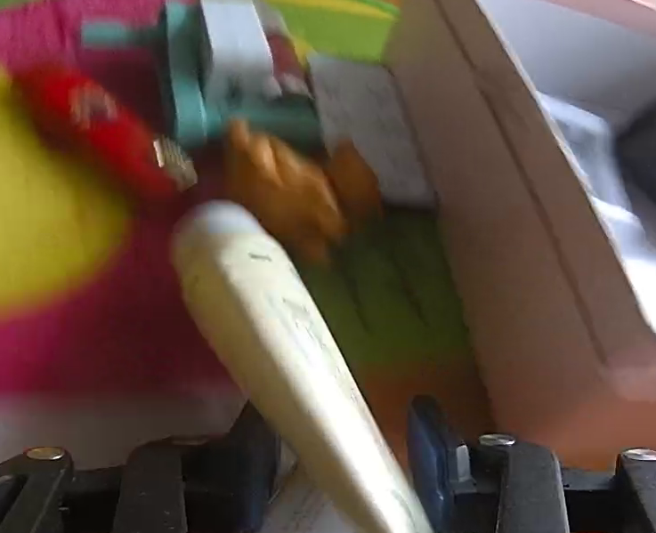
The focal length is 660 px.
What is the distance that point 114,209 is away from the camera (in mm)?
200

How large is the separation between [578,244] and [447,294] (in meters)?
0.063

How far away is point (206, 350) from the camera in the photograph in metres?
0.180

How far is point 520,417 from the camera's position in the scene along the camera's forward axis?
7.06 inches

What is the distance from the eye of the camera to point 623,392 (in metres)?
0.145

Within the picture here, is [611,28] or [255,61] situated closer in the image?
[255,61]

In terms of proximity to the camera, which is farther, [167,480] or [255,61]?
[255,61]

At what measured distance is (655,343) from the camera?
0.135m

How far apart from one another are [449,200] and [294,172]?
0.065 metres

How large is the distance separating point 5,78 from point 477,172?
0.174 metres

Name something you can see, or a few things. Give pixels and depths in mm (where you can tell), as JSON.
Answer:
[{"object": "cream tube", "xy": [287, 339]}, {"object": "open pink box", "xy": [550, 233], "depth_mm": 174}, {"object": "orange toy", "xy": [293, 189], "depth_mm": 190}]

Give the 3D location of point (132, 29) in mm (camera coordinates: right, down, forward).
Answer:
(-73, -87, 229)

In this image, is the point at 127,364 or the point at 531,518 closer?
the point at 531,518

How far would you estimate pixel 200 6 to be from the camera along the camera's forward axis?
8.91 inches

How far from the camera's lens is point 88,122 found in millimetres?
205

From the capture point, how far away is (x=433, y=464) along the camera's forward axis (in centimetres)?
10.8

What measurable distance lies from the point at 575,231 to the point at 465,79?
0.082 metres

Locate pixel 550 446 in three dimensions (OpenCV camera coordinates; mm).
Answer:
(59, 48, 166)
